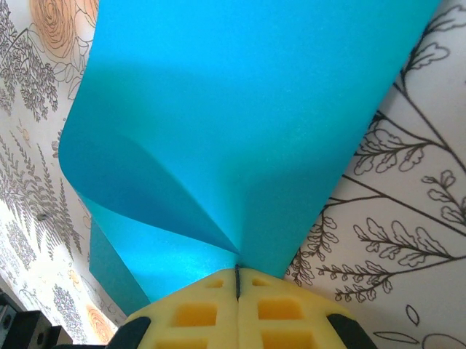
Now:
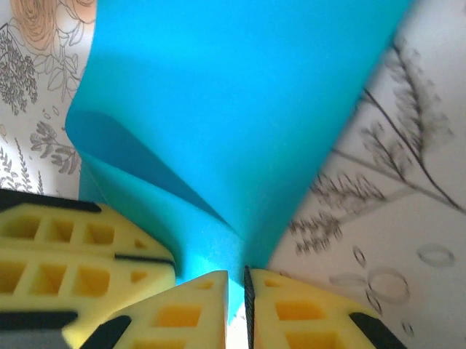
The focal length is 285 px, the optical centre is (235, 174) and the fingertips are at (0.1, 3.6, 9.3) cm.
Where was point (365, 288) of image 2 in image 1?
[418, 347]
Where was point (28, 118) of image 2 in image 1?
[49, 126]
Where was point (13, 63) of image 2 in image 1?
[34, 69]
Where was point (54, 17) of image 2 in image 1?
[74, 25]
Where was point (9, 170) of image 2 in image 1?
[33, 174]
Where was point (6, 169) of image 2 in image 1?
[29, 172]
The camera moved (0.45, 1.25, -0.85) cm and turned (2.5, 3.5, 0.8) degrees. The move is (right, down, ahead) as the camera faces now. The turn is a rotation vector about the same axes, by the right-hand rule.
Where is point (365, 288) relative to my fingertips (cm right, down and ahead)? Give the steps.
Same point in image 1: (418, 347)
Lens distortion: small
With the camera's turn undone = (418, 347) rotated by (-2.5, -3.5, -0.8) degrees = (401, 355)
Disparity in y = 355 - 288 = 67 px
Pixels from centre = 355 - 174 = 181 px
Depth = (focal length × move down - pixels from centre × move ahead) / disparity = (285 × 1.25 - 181 × (-0.85)) / 67 = (356.25 - (-153.85)) / 67 = 510.1 / 67 = 7.6 cm
Right of the camera = (x - centre x) × depth / focal length = (365 - 235) × 7.6 / 285 = 3.5 cm
Down from the camera = (y - centre y) × depth / focal length = (288 - 174) × 7.6 / 285 = 3.0 cm
Offset = (right, down, depth) - fingertips = (3.5, 3.0, 7.6) - (0.1, 3.6, 9.3) = (3.4, -0.6, -1.7) cm
Would closing now pinch that exact spot? maybe
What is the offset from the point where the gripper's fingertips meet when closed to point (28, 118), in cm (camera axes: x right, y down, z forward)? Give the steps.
Same point in image 1: (49, 126)
Lens distortion: small
With the camera's turn undone = (49, 126) rotated by (-2.5, -3.5, -0.8) degrees = (24, 140)
Disparity in y = 140 - 118 = 22 px
Pixels from centre = 140 - 174 = -34 px
Depth = (focal length × move down - pixels from centre × move ahead) / disparity = (285 × 1.25 - (-34) × (-0.85)) / 22 = (356.25 - 28.9) / 22 = 327.35 / 22 = 14.9 cm
Right of the camera ≈ -11.0 cm
Down from the camera ≈ -2.9 cm
Offset = (right, down, depth) - fingertips = (-11.0, -2.9, 14.9) - (0.1, 3.6, 9.3) = (-11.1, -6.5, 5.6) cm
Would closing now pinch that exact spot? no
